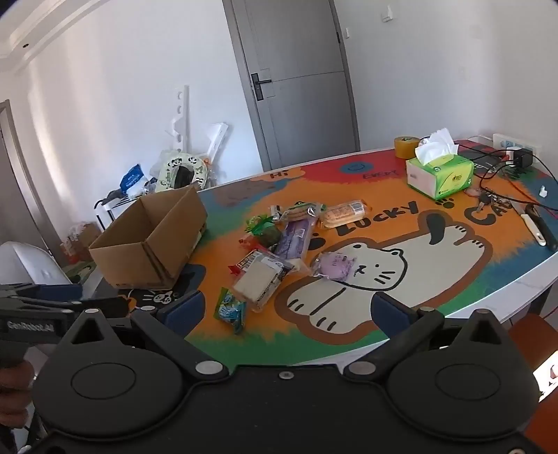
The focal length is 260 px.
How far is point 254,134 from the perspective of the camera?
2.067 meters

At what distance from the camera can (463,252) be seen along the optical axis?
1.086ft

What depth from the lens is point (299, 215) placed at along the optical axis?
445mm

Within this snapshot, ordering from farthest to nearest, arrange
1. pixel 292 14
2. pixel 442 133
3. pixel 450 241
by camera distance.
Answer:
pixel 292 14, pixel 442 133, pixel 450 241

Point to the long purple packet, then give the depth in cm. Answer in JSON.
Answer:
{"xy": [293, 239], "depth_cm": 40.4}

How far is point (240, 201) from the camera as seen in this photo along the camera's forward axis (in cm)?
65.3

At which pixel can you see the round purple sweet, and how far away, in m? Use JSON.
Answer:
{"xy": [335, 265], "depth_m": 0.339}

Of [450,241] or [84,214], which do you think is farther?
[84,214]

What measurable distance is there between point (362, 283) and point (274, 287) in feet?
0.388

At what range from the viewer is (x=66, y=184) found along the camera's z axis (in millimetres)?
1993

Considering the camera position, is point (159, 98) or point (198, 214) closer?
point (198, 214)

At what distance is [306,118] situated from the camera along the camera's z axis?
81.24 inches

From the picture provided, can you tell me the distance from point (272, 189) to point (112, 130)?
6.836 feet

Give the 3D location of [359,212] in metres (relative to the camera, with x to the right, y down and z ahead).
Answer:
(0.130, -0.031, 0.454)

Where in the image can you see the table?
(516, 279)

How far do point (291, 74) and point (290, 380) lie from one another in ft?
7.287

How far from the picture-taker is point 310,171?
72.7cm

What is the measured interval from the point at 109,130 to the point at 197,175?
1051mm

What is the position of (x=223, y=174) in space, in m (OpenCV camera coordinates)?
(-0.562, -0.493, 2.210)

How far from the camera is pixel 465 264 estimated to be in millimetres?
310
